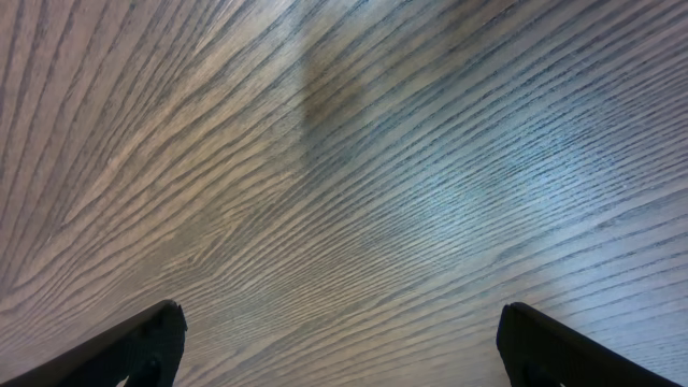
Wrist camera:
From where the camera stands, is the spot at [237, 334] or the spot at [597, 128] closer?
The spot at [597, 128].

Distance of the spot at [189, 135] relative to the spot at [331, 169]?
They're about 73 mm apart.

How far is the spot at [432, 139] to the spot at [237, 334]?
Looks like 229 mm.

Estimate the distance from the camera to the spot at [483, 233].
173 mm or so.

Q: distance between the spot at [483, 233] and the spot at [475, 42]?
approx 92 mm

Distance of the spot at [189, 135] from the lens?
Approximately 174 mm.

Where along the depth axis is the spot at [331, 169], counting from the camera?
168 mm.

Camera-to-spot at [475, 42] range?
Roughly 124 mm from the viewpoint.

